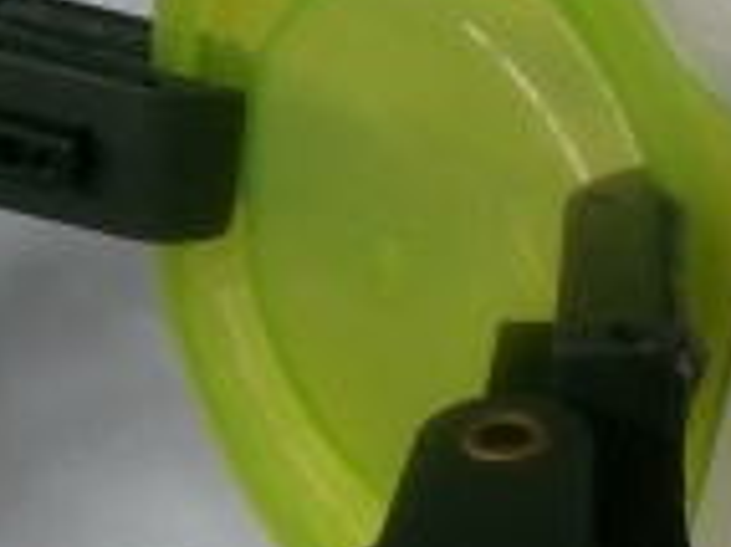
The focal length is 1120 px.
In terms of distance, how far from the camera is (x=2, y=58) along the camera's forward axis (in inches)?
6.44

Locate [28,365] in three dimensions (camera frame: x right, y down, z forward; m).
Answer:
(-0.074, 0.020, 0.276)

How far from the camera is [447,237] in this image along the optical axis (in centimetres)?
14.1

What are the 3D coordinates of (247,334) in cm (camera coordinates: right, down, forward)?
(-1.6, 0.9, 17.1)

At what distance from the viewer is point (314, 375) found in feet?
0.541

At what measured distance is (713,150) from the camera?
101mm

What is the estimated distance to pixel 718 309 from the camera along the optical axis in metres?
0.095

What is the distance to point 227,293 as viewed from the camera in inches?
6.81

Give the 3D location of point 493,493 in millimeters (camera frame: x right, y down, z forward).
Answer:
(8, 13, 67)

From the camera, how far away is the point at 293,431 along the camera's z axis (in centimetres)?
16.7

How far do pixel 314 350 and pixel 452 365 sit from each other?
2.9cm

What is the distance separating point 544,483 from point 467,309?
73 millimetres

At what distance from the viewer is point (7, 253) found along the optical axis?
0.301 metres

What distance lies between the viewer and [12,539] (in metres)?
0.252
